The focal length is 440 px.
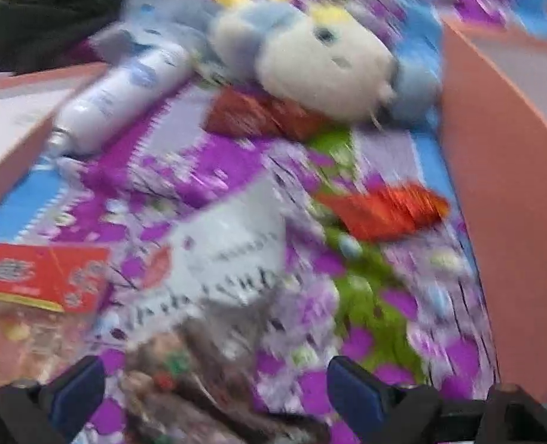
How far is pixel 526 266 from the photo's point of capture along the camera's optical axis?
7.41 inches

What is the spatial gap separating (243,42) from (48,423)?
44.3cm

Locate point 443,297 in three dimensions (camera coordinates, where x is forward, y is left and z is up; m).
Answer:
(0.232, -0.096, -0.040)

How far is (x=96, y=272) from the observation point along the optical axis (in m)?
0.256

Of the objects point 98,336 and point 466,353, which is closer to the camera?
point 466,353

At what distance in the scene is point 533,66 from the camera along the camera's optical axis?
371mm

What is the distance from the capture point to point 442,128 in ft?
1.300

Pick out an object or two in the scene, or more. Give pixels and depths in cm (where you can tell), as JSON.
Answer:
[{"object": "white-labelled shrimp snack bag", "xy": [202, 318]}, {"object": "red foil packet", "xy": [388, 206], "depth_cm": 31.8}, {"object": "pink box", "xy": [526, 221], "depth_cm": 19.3}]

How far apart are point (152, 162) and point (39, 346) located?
0.209 m

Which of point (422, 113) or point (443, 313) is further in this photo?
point (422, 113)

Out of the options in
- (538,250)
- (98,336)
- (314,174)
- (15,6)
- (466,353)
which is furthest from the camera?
(15,6)

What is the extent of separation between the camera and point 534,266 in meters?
0.180

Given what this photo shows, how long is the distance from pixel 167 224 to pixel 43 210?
0.122m

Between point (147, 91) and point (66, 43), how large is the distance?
0.283 m

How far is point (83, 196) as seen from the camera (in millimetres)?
354

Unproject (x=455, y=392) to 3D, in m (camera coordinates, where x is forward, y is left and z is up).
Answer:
(0.185, -0.088, -0.077)

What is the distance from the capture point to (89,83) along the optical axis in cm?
50.0

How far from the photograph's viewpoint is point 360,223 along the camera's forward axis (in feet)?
0.983
